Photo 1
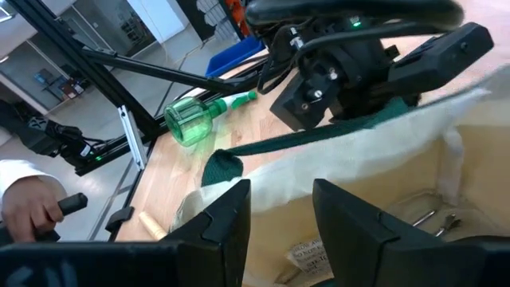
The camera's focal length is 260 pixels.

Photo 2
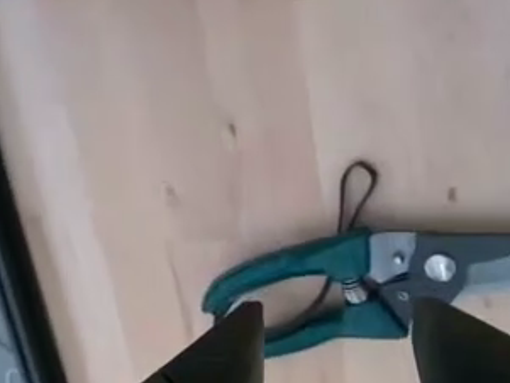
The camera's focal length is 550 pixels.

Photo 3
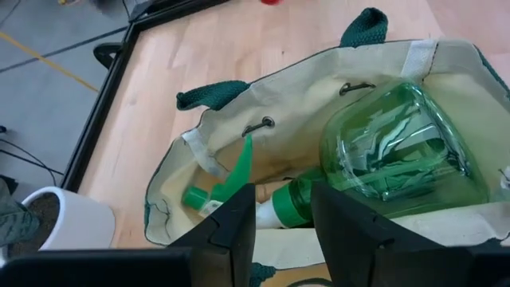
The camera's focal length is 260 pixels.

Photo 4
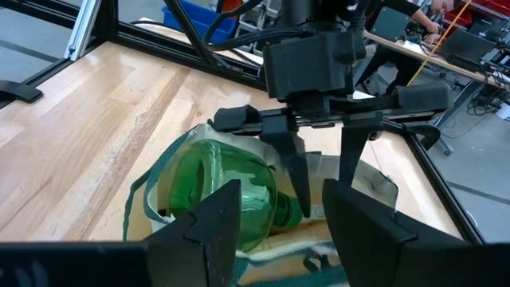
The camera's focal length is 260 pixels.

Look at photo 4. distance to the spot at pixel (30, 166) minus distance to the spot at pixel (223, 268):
21.4cm.
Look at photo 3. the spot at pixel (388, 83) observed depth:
16.9cm.
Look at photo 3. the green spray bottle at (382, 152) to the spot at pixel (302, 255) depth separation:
3.2cm.
